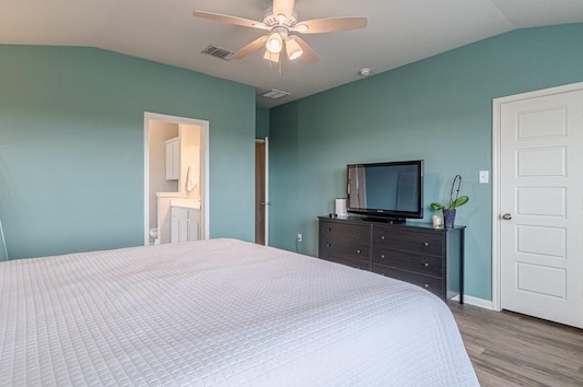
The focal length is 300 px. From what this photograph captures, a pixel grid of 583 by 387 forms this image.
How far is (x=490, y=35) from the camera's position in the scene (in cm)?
292

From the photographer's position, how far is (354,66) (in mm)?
3591

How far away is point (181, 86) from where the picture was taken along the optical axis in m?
3.66

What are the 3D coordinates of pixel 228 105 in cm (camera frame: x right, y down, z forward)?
(-88, -122, 408)

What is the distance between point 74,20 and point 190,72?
141cm

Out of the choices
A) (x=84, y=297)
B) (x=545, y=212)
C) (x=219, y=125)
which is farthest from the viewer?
(x=219, y=125)

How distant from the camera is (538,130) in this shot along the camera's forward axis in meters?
2.73

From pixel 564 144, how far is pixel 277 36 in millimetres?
2543

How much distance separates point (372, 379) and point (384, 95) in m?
3.58

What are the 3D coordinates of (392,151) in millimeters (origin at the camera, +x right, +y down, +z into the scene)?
(1261, -534, 3812)

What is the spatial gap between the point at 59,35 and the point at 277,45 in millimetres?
2124

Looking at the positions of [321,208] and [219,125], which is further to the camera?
[321,208]

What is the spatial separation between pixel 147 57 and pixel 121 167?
128 cm

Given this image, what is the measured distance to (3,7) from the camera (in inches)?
82.4

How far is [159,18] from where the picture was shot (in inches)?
98.2

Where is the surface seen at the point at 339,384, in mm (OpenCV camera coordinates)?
(139, 560, 890)

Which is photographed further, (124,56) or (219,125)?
(219,125)

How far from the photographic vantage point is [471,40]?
119 inches

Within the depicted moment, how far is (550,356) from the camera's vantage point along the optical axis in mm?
2157

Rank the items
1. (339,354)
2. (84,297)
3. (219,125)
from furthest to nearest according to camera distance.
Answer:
(219,125) → (84,297) → (339,354)

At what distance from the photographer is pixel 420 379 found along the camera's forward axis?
1108 millimetres

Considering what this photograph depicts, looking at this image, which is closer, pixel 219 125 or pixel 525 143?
pixel 525 143

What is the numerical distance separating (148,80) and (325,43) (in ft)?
6.74
